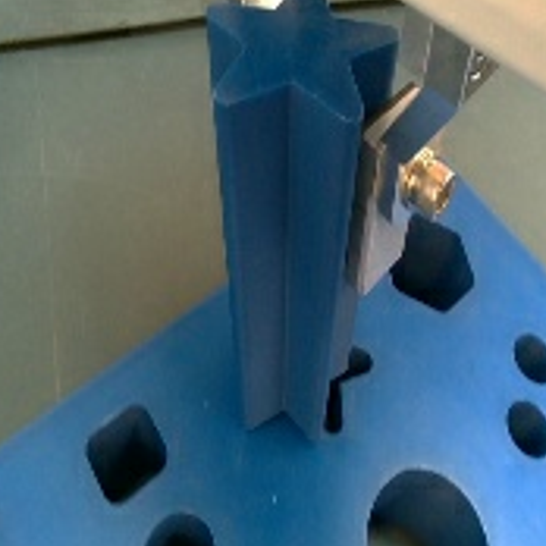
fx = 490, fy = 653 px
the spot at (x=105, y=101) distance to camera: 32.4 centimetres
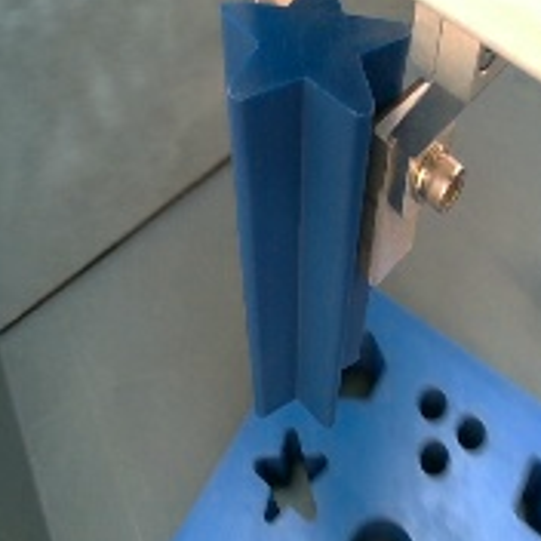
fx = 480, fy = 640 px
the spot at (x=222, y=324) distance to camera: 40.4 centimetres
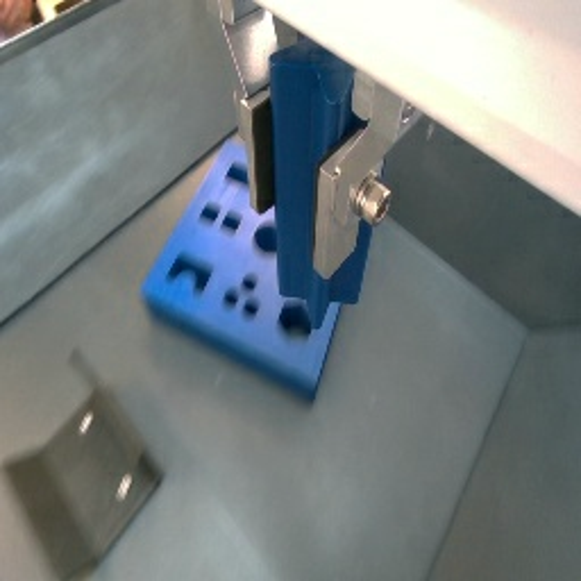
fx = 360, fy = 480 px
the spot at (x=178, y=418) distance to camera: 41.2 centimetres
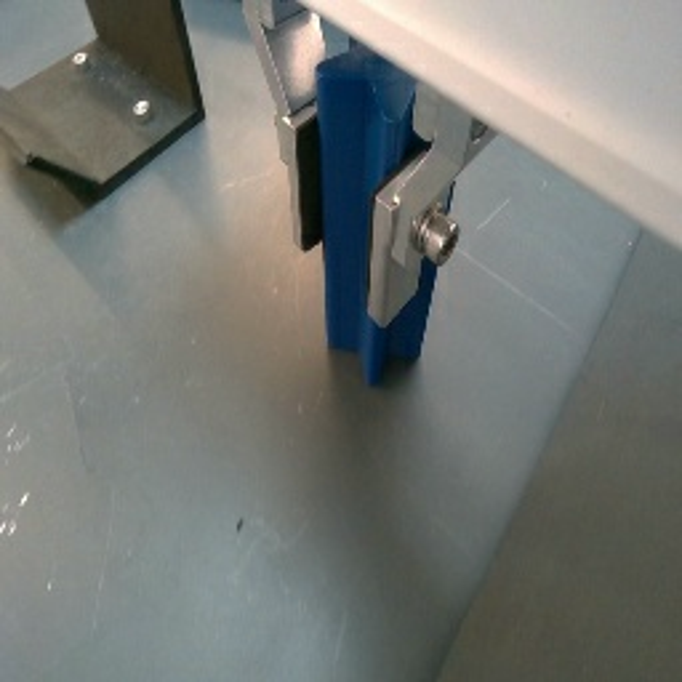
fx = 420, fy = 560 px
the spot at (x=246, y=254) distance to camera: 22.1 centimetres
